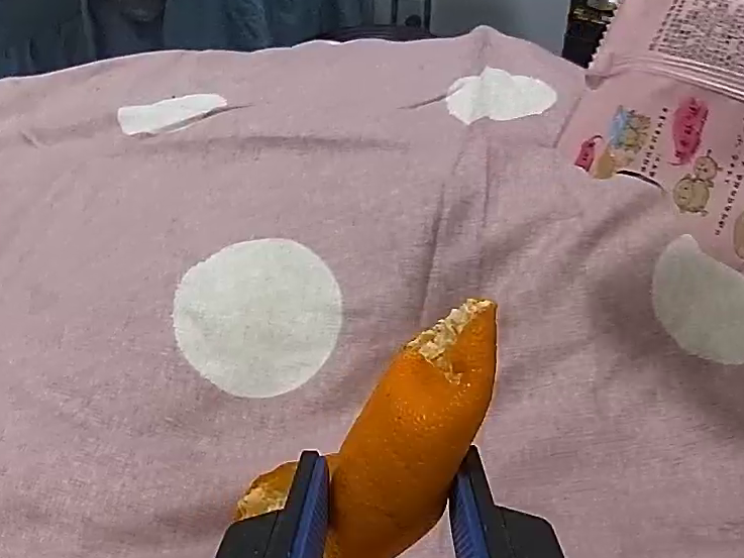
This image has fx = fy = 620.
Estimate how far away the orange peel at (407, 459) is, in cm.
11.8
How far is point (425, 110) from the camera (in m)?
0.32
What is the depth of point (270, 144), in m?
0.30
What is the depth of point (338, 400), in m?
0.23
